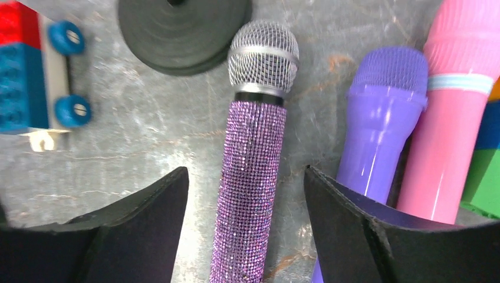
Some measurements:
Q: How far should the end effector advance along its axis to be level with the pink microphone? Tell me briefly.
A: 60 millimetres ahead.
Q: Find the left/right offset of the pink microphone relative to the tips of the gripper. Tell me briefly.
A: It comes to 130 millimetres right.
